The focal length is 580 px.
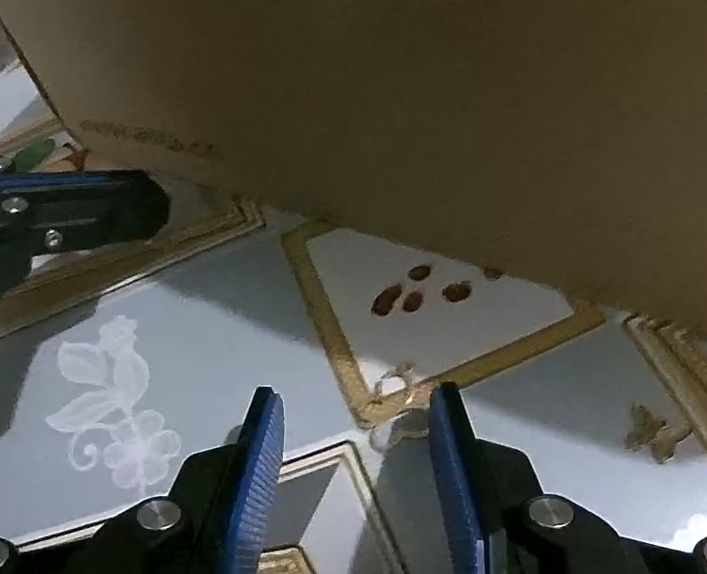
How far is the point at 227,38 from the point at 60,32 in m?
0.07

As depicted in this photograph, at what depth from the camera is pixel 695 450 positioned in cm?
11.2

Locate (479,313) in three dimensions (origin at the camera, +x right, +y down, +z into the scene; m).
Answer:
(0.032, 0.007, 0.145)

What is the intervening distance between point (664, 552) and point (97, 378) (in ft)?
0.48

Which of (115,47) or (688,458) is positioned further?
(115,47)

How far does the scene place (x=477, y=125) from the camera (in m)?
0.11

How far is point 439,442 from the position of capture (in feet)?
0.35

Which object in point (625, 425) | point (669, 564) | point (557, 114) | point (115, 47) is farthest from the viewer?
point (115, 47)

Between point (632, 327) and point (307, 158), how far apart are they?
0.308ft

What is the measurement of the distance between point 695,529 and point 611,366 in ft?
0.15

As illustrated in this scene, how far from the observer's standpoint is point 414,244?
15.9cm

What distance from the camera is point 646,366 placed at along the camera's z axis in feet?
0.41

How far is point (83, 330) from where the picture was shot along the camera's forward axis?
0.17 meters

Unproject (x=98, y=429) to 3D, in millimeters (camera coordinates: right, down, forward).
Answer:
(-70, 40, 145)

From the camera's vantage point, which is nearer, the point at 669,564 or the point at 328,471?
the point at 669,564

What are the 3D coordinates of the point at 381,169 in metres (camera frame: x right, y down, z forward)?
(0.007, -0.028, 0.137)

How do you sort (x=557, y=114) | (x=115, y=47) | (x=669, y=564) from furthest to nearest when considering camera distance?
1. (x=115, y=47)
2. (x=557, y=114)
3. (x=669, y=564)

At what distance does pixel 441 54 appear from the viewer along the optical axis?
9.9 centimetres

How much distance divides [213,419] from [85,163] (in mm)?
137

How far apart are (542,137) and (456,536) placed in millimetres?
74

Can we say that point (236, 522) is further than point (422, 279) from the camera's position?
No

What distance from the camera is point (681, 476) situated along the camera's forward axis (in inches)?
4.30

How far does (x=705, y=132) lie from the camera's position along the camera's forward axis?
0.08 meters
